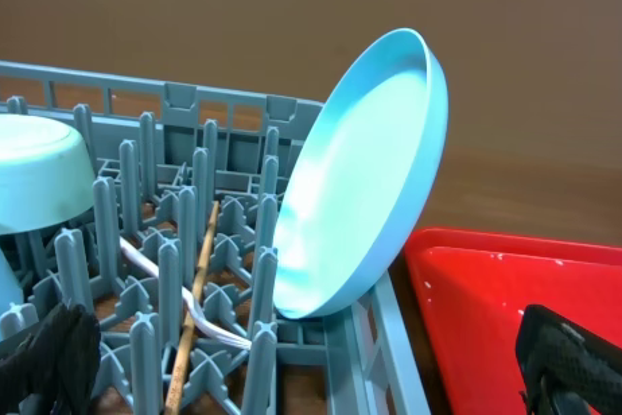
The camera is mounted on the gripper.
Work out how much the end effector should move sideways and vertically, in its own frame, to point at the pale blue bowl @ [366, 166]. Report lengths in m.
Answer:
0.039 metres to the right, 0.052 metres down
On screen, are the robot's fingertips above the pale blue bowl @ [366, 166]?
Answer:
no
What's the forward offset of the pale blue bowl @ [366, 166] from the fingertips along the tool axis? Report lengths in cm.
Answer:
19.4 centimetres
